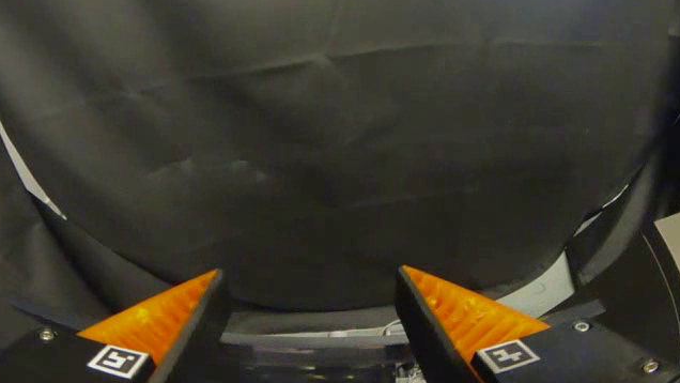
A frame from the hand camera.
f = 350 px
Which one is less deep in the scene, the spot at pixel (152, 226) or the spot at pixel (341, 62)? the spot at pixel (341, 62)
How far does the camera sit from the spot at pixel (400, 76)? 23 inches
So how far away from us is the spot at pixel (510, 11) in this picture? 20 inches
